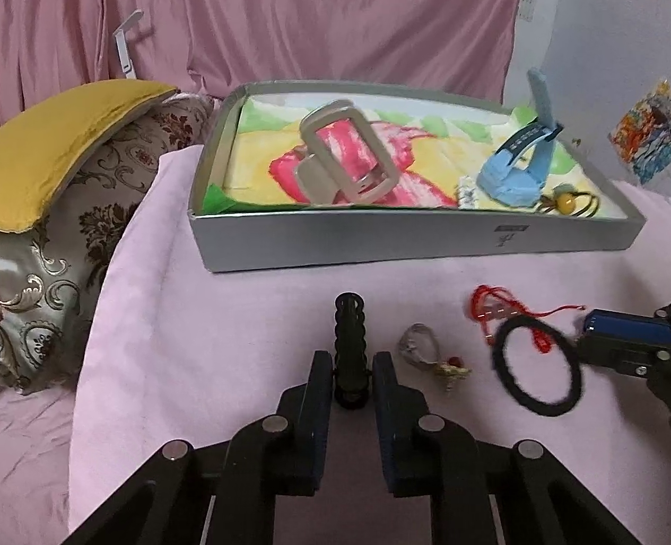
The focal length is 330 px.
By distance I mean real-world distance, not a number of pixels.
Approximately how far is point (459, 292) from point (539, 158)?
14.9 centimetres

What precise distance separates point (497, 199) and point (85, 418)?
0.930 feet

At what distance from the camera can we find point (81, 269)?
0.34 m

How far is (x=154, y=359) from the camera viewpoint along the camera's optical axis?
12.5cm

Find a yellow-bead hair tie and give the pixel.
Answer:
(569, 201)

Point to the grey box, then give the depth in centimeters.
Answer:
(410, 245), 16.3 centimeters

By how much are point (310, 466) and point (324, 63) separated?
131.9 cm

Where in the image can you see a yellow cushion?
(37, 163)

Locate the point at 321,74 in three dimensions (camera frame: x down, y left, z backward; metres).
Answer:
(-0.772, 0.064, -1.107)

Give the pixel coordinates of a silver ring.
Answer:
(419, 341)

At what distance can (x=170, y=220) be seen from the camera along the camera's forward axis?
0.603ft

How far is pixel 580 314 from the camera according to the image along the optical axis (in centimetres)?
15.8

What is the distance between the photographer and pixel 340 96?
326 mm

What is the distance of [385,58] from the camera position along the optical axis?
1.06 meters

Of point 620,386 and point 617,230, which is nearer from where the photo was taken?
point 620,386

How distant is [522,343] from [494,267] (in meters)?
0.05

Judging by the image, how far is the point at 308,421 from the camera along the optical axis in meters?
0.08

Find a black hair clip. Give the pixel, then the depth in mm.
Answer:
(350,324), 139 mm

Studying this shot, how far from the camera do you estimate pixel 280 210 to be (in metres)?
0.14

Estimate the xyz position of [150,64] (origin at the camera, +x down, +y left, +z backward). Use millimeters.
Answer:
(-807, 730, -928)

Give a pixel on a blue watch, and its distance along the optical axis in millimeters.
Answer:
(514, 174), 222 millimeters

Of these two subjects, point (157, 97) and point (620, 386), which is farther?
point (157, 97)
